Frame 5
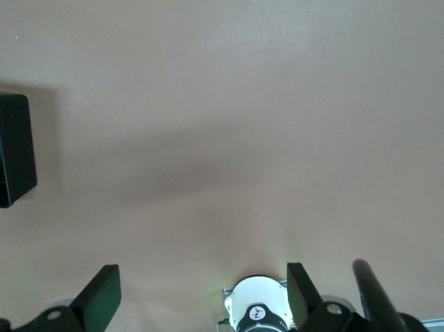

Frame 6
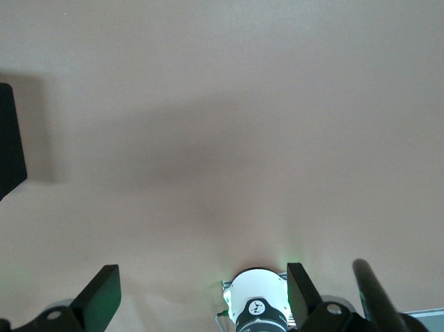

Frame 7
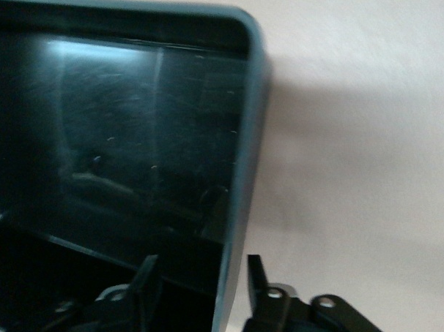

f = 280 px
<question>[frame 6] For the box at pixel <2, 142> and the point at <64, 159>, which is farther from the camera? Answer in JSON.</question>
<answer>{"result": "point at <64, 159>"}</answer>
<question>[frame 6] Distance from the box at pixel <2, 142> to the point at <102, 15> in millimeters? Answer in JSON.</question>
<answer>{"result_mm": 323}</answer>
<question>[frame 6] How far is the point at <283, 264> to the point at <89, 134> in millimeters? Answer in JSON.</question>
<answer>{"result_mm": 568}</answer>
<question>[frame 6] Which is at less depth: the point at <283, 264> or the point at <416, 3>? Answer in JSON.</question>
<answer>{"result": "point at <416, 3>"}</answer>
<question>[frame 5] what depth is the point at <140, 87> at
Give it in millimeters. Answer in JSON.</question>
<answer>{"result_mm": 613}</answer>
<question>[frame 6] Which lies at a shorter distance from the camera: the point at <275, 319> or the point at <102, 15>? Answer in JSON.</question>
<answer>{"result": "point at <102, 15>"}</answer>
